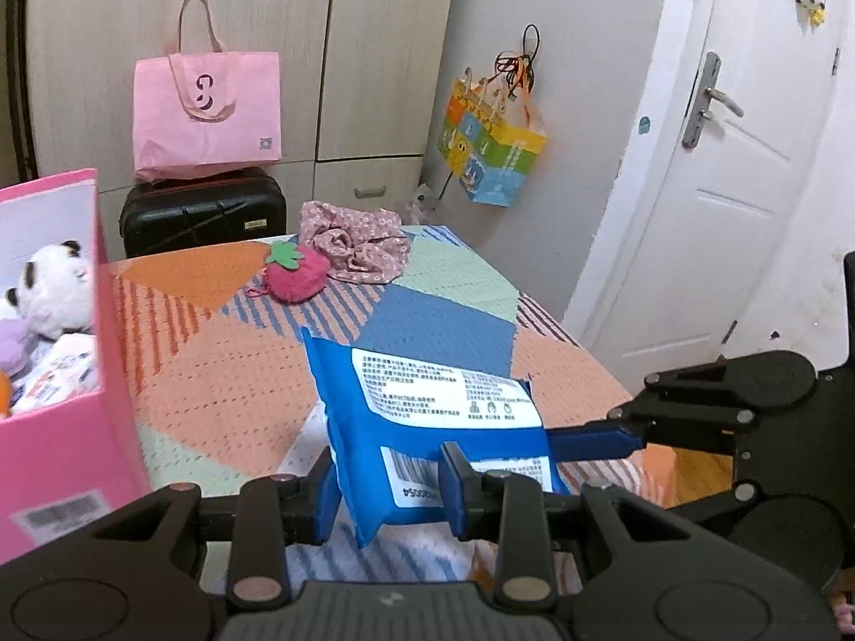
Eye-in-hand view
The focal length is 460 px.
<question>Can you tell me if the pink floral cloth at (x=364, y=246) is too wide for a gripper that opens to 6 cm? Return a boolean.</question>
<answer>True</answer>
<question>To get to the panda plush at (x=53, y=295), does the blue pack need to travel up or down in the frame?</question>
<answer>Up</answer>
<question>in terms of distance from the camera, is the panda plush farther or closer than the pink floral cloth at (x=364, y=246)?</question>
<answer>Closer</answer>
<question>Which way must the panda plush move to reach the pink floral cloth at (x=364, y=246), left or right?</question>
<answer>Right</answer>
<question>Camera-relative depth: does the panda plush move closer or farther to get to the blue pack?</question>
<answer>Closer</answer>
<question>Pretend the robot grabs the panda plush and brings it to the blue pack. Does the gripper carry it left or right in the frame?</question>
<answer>Right</answer>
